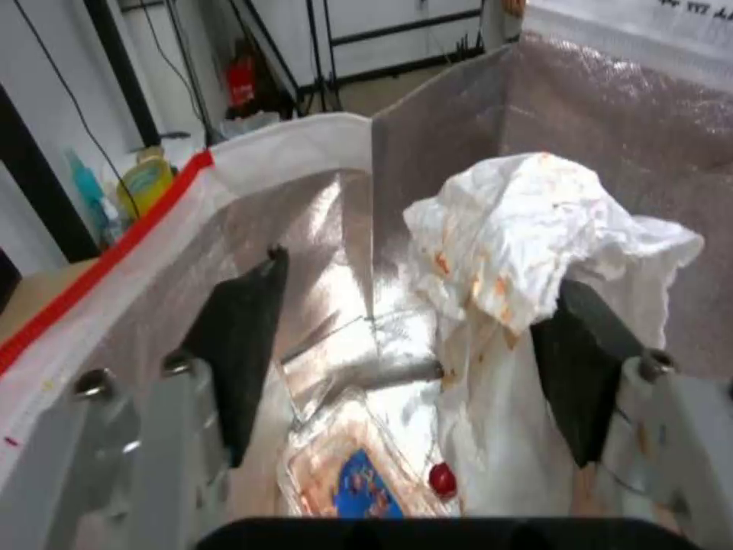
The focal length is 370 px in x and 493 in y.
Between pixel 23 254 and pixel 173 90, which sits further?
pixel 173 90

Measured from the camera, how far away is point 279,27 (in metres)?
2.568

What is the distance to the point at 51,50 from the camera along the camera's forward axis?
0.883 meters

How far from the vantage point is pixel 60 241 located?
2.380ft

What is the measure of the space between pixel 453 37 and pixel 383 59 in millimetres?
559

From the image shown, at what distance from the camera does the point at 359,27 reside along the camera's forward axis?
105.42 inches

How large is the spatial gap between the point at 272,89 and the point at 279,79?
0.073 m

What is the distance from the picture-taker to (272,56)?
2536mm

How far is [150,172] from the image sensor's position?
917 millimetres

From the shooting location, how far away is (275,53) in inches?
99.43

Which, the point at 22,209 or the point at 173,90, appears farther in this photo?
the point at 173,90

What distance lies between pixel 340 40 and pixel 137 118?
1.811 m

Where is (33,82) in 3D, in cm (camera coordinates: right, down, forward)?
(-72.1, -31.1, 79.9)

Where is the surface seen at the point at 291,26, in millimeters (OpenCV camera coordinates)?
(-532, -1297, 2582)

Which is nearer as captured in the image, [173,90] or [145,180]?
[145,180]

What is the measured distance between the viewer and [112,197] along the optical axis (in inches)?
35.56

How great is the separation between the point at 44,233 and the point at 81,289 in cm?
76.3
